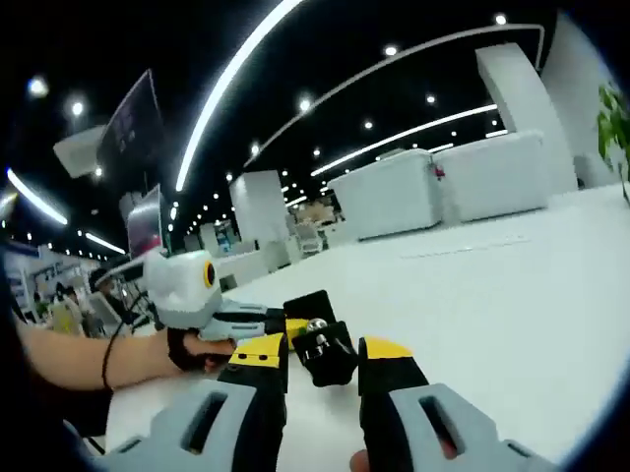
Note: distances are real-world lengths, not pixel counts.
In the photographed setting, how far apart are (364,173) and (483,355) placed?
2.370 ft

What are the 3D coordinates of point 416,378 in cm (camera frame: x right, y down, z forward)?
(3.5, 5.4, 6.0)

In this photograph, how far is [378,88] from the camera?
111.68 inches

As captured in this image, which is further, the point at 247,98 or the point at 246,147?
the point at 246,147

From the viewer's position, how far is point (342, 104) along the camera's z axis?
319.3cm

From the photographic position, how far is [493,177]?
0.46 metres

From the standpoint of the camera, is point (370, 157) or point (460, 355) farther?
point (370, 157)

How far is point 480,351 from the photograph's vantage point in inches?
4.34

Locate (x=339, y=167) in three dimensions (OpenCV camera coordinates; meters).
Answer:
(0.332, -1.662, 4.805)

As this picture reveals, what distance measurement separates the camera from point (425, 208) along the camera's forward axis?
66.0cm

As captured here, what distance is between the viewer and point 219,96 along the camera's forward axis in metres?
1.65

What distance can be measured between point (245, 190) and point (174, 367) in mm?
4176

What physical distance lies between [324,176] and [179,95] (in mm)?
3774

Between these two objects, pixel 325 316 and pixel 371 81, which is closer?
pixel 325 316

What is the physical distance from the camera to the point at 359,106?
10.848 feet

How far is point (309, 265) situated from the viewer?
2.160ft

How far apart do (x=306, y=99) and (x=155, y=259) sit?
3.45 meters

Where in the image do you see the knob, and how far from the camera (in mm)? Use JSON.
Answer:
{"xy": [317, 324], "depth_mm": 182}
